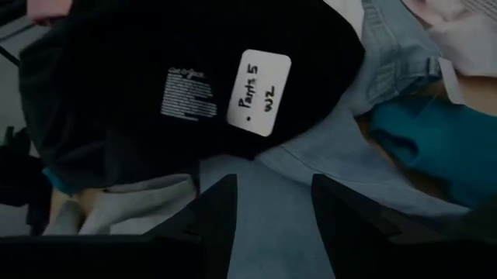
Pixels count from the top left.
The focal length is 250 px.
Q1. Range to the white tag at x=258, y=91? (Unit: cm) Tell me briefly.
A1. The estimated depth of the white tag at x=258, y=91 from the camera is 15.9 centimetres.

Q2. What would the white tag at x=258, y=91 measure tip to tip? (Unit: cm) Tell me briefly.
A2. The span of the white tag at x=258, y=91 along its longest direction is 5.1 centimetres.

